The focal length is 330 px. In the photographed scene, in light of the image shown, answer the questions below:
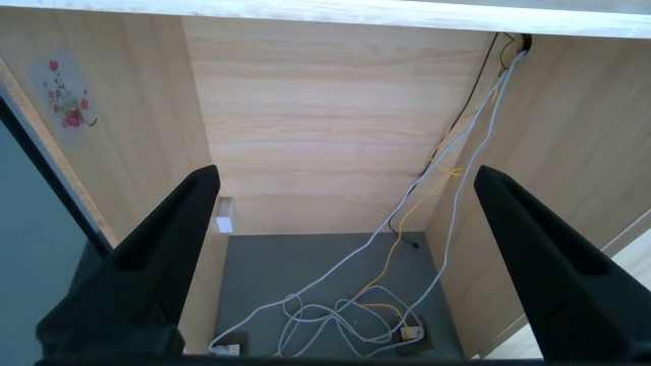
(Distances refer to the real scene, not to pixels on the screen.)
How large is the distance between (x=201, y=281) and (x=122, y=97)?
22.26 inches

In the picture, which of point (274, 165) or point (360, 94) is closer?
point (360, 94)

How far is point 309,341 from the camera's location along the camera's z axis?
3.415 feet

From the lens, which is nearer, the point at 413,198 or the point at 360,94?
the point at 360,94

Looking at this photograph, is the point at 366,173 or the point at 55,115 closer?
the point at 55,115

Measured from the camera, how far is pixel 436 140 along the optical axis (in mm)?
1006

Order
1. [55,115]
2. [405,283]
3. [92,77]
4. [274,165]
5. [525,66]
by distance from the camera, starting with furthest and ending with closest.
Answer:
[405,283], [274,165], [525,66], [92,77], [55,115]

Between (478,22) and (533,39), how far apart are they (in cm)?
65.6

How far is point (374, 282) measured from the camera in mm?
1164

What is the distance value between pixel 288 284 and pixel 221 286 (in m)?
0.21

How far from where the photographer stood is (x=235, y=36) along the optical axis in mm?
736

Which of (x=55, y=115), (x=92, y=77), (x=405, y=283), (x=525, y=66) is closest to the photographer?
(x=55, y=115)

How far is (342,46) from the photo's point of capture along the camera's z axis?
77.8 cm

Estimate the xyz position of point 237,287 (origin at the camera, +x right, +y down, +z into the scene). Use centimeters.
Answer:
(-28.6, 30.7, 111.8)

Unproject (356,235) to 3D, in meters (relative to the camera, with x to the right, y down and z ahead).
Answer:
(0.111, 0.160, 1.272)

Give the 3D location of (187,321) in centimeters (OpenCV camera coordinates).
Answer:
(-31.8, 29.7, 79.5)

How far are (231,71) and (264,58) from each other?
0.09m

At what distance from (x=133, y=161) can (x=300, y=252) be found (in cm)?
78.4

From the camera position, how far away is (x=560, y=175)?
692mm

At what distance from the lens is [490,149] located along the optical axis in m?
0.90

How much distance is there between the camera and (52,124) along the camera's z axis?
1.082 ft

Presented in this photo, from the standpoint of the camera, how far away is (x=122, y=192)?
0.47 metres

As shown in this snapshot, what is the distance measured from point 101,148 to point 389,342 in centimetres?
93.8
